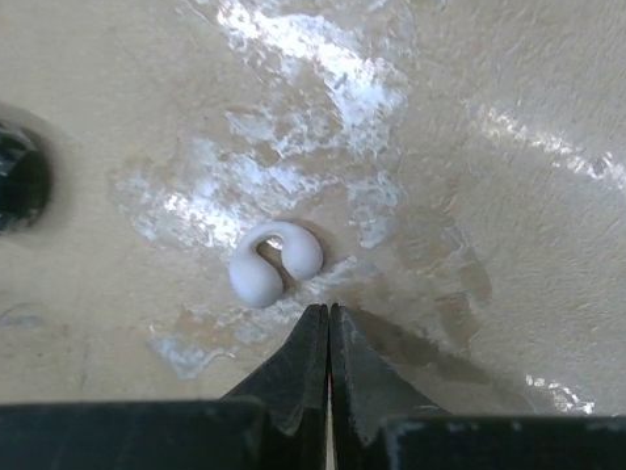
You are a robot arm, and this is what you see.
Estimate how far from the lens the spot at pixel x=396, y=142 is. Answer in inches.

approximately 5.6 in

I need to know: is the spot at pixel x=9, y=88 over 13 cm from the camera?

yes

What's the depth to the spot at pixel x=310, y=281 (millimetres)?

approximately 155 mm

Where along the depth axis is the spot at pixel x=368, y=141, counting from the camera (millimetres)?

approximately 146 mm

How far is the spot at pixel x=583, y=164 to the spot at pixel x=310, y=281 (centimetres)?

approximately 8.1 cm

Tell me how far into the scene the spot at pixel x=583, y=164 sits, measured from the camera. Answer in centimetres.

approximately 12.9 cm

